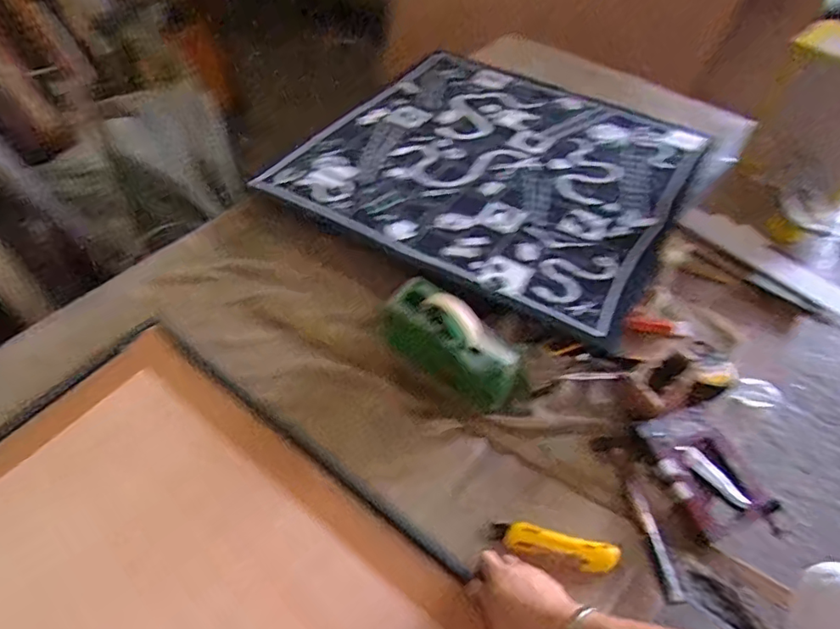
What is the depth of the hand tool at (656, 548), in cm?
67.4
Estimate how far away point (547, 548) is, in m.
0.653
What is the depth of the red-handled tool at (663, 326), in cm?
87.1
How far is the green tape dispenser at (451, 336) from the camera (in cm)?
76.8
